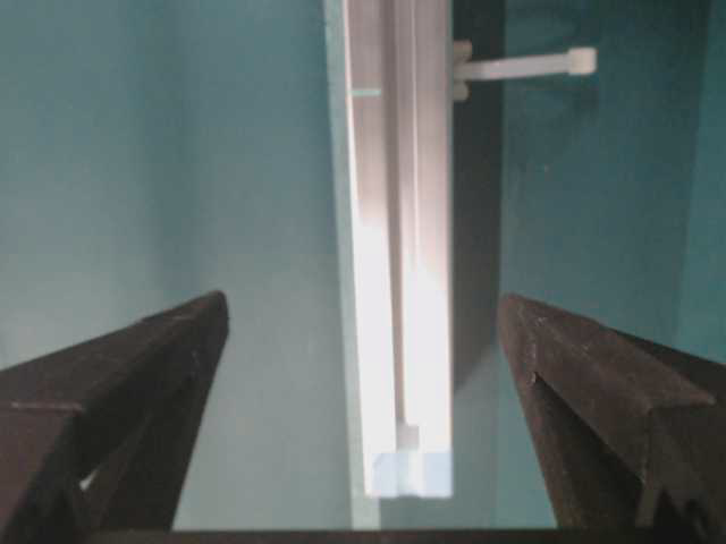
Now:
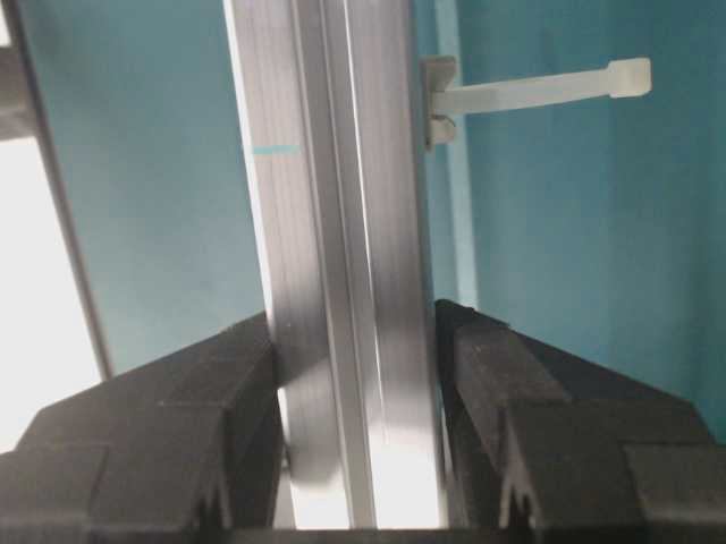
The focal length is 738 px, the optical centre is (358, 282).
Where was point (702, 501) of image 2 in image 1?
on the gripper
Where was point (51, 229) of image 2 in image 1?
out of view
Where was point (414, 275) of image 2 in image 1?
moved
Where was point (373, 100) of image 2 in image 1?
moved
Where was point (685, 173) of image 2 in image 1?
[714, 327]
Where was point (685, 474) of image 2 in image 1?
on the gripper
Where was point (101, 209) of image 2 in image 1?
out of view
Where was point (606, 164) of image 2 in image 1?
[586, 304]
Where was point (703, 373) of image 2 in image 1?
out of view
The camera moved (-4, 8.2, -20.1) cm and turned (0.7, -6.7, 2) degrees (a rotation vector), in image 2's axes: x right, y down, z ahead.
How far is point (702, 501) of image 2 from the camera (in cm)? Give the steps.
In image 1: it moves with the camera, so can't triangulate
Depth by eye ≈ 7.8 cm
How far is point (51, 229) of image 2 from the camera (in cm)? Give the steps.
In image 1: out of view, so can't triangulate
Depth by eye ≈ 52.0 cm
